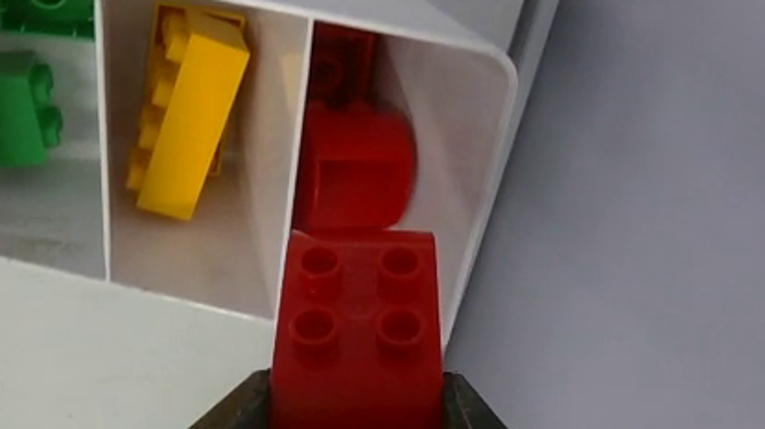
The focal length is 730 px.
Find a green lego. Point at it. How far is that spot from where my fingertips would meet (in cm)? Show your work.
Where the fingertips would meet: pixel (357, 386), depth ≈ 14.9 cm
Green lego: pixel (6, 83), depth ≈ 23.7 cm
Forward = object depth - fingertip depth = 23.7 - 14.9 = 8.8 cm
Right of the fingertips ≈ -11.9 cm
Down from the fingertips ≈ -8.9 cm
Total distance = √(forward² + right² + down²) = √(8.8² + (-11.9)² + (-8.9)²) = 17.3 cm
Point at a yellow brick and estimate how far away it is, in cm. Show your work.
Location: (214, 61)
Edges: (171, 216), (220, 20)
Apparent size = √((220 - 171)² + (216 - 20)²) = 202 px
Physical size ≈ 6.8 cm
Depth = focal length · physical size / apparent size = 730 · 6.8 / 202 = 24.6 cm
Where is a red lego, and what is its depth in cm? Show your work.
Location: (358, 345)
Edges: (273, 365), (441, 365)
Apparent size = 441 - 273 = 168 px
Physical size ≈ 3.2 cm
Depth = focal length · physical size / apparent size = 730 · 3.2 / 168 = 13.9 cm
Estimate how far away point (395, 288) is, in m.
0.15
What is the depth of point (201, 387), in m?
0.38
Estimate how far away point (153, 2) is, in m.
0.24
